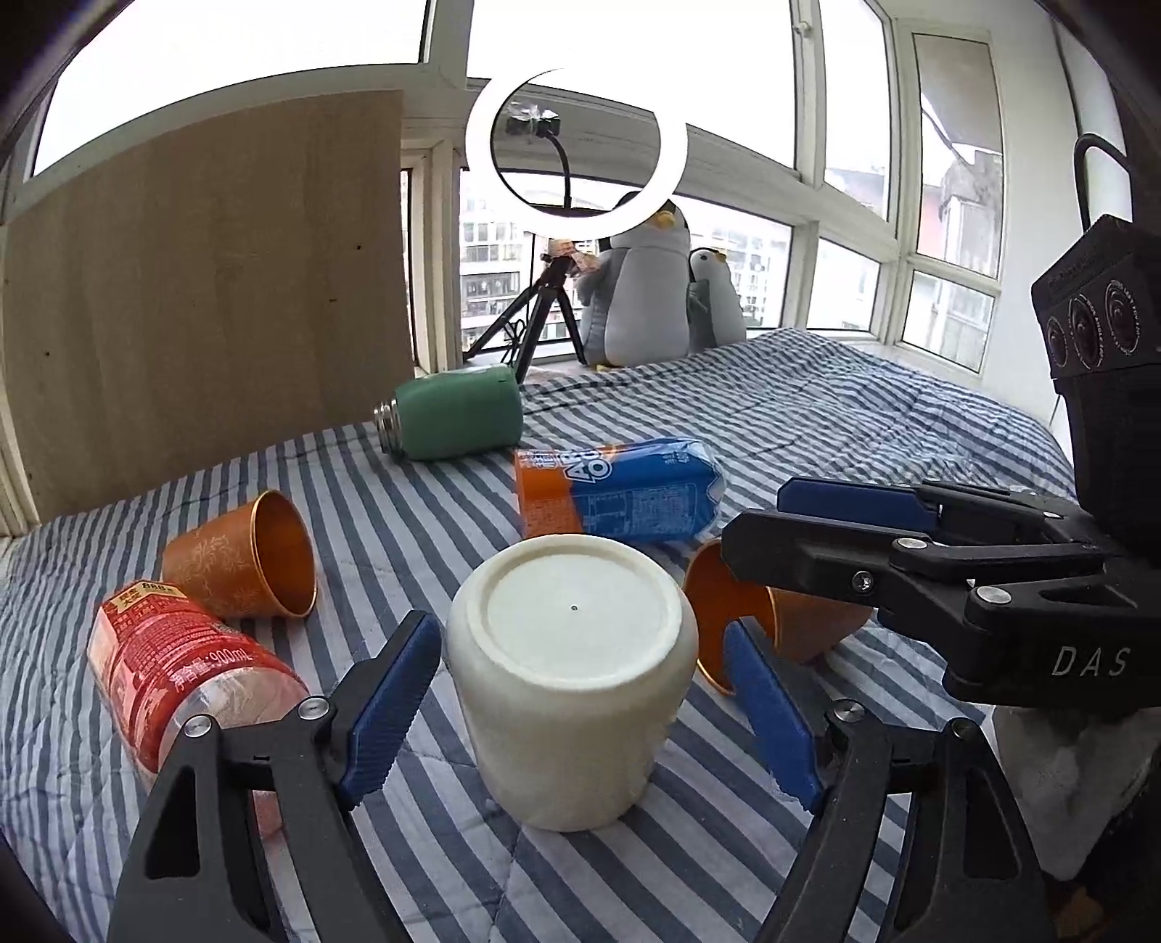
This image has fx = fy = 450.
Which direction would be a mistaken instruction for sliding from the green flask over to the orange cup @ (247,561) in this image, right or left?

right

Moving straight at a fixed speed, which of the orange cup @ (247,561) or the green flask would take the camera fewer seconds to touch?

the orange cup

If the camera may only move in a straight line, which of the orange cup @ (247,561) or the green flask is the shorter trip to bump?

the orange cup

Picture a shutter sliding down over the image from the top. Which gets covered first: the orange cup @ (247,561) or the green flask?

the green flask

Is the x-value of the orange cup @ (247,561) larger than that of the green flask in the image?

no

